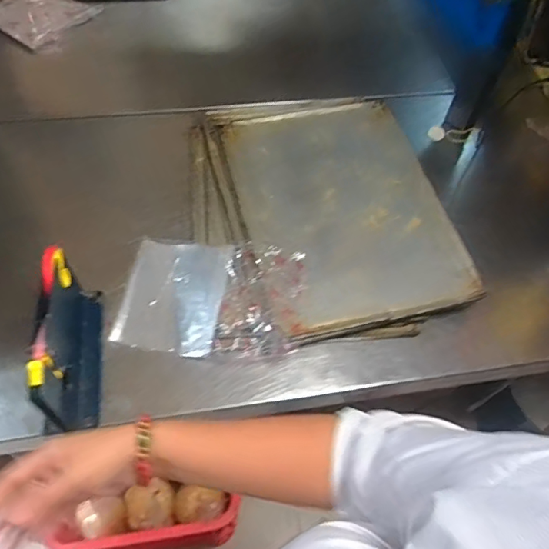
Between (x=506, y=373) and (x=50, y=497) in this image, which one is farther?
(x=506, y=373)

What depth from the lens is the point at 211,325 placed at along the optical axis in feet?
2.443

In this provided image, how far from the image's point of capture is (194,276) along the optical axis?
77.9 cm

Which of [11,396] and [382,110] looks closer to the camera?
[11,396]

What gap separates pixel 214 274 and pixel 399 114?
22.79 inches

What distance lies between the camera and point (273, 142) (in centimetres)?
90.0

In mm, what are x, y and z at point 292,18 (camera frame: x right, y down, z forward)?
(50, -705, 1407)

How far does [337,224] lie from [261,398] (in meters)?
0.310

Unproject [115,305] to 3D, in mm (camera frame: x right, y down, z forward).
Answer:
(-237, 46, 763)

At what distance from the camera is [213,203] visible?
86.3 cm

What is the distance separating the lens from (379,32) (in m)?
1.371

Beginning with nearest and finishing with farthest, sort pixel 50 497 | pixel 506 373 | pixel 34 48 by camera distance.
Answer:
pixel 50 497 < pixel 506 373 < pixel 34 48

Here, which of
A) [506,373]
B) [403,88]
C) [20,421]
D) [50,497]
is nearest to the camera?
[50,497]

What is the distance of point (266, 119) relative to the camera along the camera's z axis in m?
0.947

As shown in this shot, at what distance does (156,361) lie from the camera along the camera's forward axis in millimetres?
727

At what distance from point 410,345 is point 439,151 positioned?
1.411 feet

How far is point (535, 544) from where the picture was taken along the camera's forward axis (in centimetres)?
24.2

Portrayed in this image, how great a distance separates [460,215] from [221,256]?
0.603m

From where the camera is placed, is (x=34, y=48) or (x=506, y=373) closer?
(x=506, y=373)

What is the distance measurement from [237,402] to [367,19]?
44.68 inches

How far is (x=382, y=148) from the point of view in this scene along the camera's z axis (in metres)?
0.907

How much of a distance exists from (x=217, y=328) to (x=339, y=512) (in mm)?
345

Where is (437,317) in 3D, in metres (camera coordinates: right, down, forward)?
(0.247, 0.066, 0.774)
